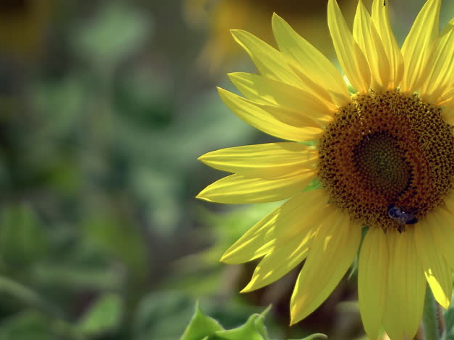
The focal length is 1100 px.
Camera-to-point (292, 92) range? 46.3 centimetres
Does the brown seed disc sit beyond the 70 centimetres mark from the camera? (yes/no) No
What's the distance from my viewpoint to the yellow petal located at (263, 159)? 46.6 centimetres
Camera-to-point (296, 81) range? 46.3 centimetres
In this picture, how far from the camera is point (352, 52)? 45.6 centimetres
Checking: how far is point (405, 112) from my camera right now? 47.0 centimetres
